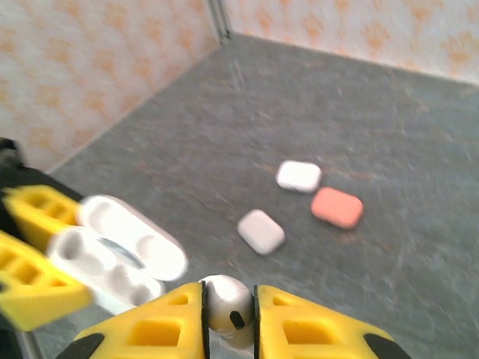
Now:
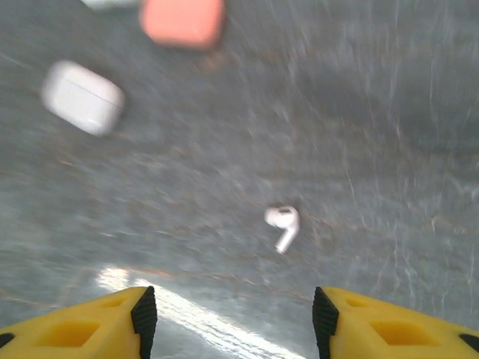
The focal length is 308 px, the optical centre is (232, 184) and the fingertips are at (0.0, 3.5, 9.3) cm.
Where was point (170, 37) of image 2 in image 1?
[324, 216]
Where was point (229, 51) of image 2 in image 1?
[359, 236]
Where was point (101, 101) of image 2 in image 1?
[273, 235]
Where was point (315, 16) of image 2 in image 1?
[419, 234]
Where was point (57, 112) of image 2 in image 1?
[241, 233]
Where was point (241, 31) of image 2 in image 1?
[370, 228]
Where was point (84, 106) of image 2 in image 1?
[261, 235]
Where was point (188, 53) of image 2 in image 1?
[332, 229]
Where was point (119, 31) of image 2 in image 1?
[293, 204]
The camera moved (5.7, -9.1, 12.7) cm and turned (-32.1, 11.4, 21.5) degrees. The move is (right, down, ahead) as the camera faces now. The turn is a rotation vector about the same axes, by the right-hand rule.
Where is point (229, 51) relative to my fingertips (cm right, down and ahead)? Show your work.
Same point in image 1: (359, 236)
Lens distortion: small
Corrected for the turn = (359, 236) rotated by (32.1, -11.4, -21.5) degrees = (278, 19)
Shift in x = 278 − 229 = 49 px
Pixels from centre = 278 − 232 = 46 px
Depth = (focal length × move right − pixels from centre × move ahead) ÷ shift = (308 × 5.7 − 46 × 12.7) ÷ 49 = (1755.6 − 584.2) ÷ 49 = 1171.4 ÷ 49 = 23.9 cm
Right of the camera = (x − centre x) × depth ÷ focal length = (229 − 232) × 23.9 ÷ 308 = -0.2 cm
Down from the camera = (y − centre y) × depth ÷ focal length = (51 − 184) × 23.9 ÷ 308 = -10.3 cm
Offset = (right, down, depth) − fingertips = (-0.2, -10.3, 23.9) − (0.0, 3.5, 9.3) = (-0.2, -13.8, 14.6) cm
Would closing now pinch that exact spot? no
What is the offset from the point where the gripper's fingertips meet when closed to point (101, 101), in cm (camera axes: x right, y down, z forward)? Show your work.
Same point in image 1: (273, 235)
Lens distortion: small
Corrected for the turn = (273, 235) rotated by (32.1, -11.4, -21.5) degrees = (194, 51)
Shift in x = 194 − 101 = 93 px
Pixels from centre = 194 − 232 = -38 px
Depth = (focal length × move right − pixels from centre × move ahead) ÷ shift = (308 × 5.7 − (-38) × 12.7) ÷ 93 = (1755.6 − (-482.6)) ÷ 93 = 2238.2 ÷ 93 = 24.1 cm
Right of the camera = (x − centre x) × depth ÷ focal length = (101 − 232) × 24.1 ÷ 308 = -10.3 cm
Down from the camera = (y − centre y) × depth ÷ focal length = (101 − 184) × 24.1 ÷ 308 = -6.5 cm
Offset = (right, down, depth) − fingertips = (-10.3, -6.5, 24.1) − (0.0, 3.5, 9.3) = (-10.3, -10.0, 14.8) cm
Would closing now pinch that exact spot? no
